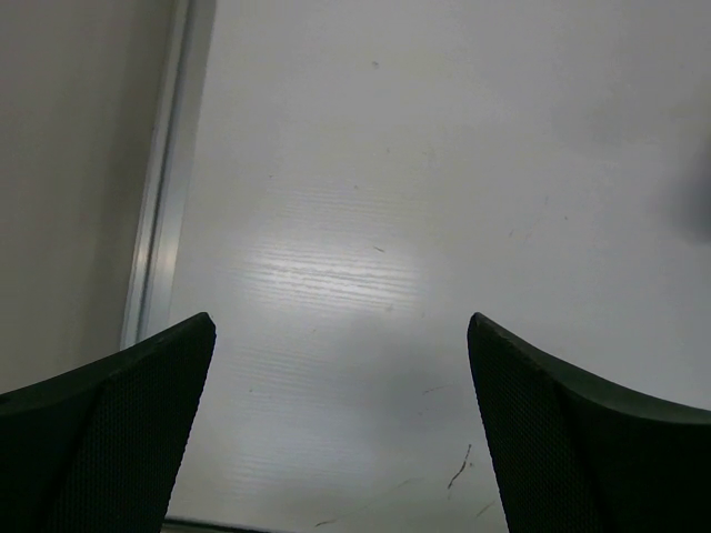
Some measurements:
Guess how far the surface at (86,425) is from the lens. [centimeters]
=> ~7.9 cm
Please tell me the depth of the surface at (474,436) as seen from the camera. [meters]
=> ~0.364 m
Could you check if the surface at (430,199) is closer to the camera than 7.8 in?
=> no
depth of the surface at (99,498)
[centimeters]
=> ~8.3 cm
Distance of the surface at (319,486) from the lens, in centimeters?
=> ~36.2 cm
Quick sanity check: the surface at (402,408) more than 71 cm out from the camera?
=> no
